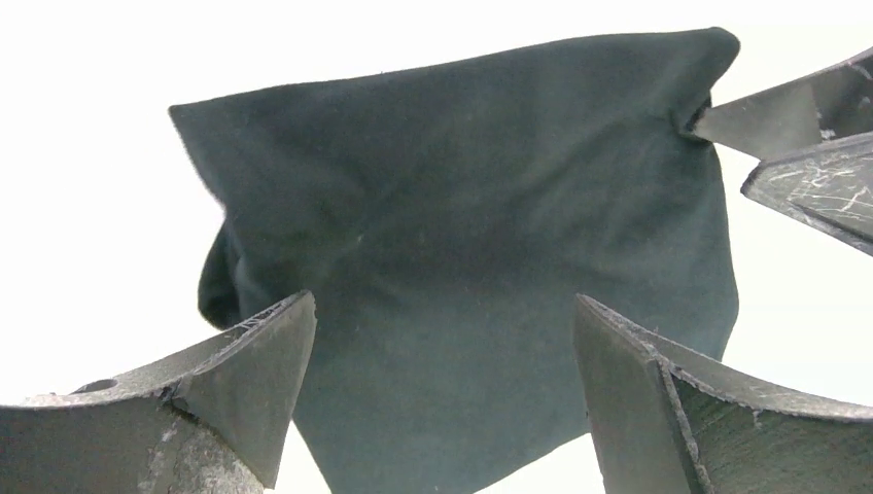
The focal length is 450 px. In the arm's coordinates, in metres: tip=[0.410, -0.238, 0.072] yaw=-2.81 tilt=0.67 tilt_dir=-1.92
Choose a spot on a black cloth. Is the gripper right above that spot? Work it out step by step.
Black cloth: at (462, 190)
Where the gripper would land: (391, 254)
Gap right in the image ~ 0.032 m
Gap up in the image ~ 0.025 m
Image right, in the arm's axes = (cos(yaw), sin(yaw)) = (cos(-2.81), sin(-2.81)) = (-0.946, -0.326)
Image up, in the arm's axes = (-sin(yaw), cos(yaw)) = (0.326, -0.946)
Move = gap right * image right + gap up * image up = 0.032 * (-0.946, -0.326) + 0.025 * (0.326, -0.946) = (-0.022, -0.034) m
Goal = tip + move = (0.410, -0.238) + (-0.022, -0.034) = (0.388, -0.272) m
Length of the move = sqrt((-0.022)**2 + (-0.034)**2) = 0.040 m
Lined up (within 0.02 m)? 0.040 >= 0.02, so no
